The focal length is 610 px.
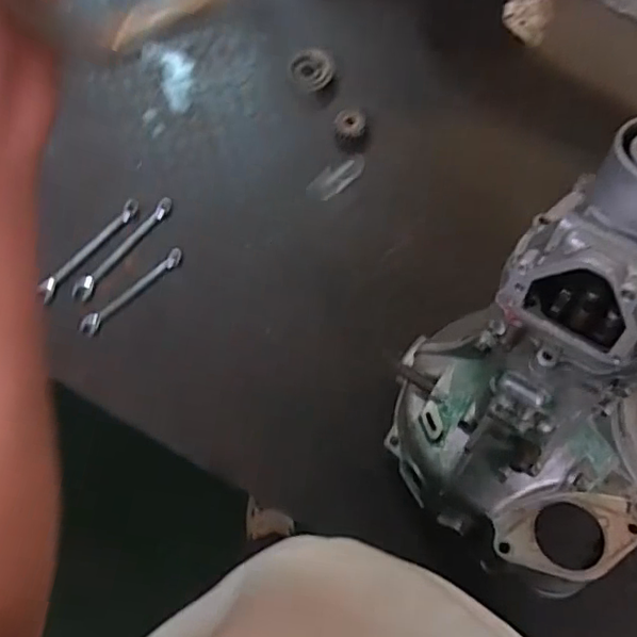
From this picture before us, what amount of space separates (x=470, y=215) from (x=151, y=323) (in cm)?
54.8

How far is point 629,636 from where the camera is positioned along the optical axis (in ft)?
2.24

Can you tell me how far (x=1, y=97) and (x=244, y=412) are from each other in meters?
0.60

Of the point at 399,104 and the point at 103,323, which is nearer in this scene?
the point at 103,323

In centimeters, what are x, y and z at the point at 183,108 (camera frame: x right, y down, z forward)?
(-19.3, -30.1, 87.3)

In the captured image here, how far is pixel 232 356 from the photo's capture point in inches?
30.55

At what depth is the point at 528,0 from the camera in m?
0.88

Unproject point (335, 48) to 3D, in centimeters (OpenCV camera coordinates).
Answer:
(2.5, -41.4, 93.6)

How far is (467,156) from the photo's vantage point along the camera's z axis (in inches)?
39.23

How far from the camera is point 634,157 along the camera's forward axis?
0.36 meters

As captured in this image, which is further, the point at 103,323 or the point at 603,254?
the point at 103,323

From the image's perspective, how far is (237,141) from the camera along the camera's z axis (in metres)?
0.86

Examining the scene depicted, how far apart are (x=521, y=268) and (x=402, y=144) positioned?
646mm

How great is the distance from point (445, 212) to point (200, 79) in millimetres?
437

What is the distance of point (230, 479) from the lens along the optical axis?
0.73 metres

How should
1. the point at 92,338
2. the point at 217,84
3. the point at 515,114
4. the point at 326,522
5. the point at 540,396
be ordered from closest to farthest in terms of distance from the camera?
the point at 540,396 → the point at 326,522 → the point at 92,338 → the point at 217,84 → the point at 515,114

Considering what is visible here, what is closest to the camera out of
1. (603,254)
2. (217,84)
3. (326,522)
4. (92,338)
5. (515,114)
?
(603,254)

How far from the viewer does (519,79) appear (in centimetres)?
95.2

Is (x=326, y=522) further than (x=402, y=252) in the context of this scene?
No

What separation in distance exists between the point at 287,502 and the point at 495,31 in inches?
29.62

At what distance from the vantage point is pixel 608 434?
0.57 meters

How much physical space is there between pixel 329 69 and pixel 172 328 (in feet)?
1.38

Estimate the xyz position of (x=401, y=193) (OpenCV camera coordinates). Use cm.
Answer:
(13.6, -20.7, 100.8)
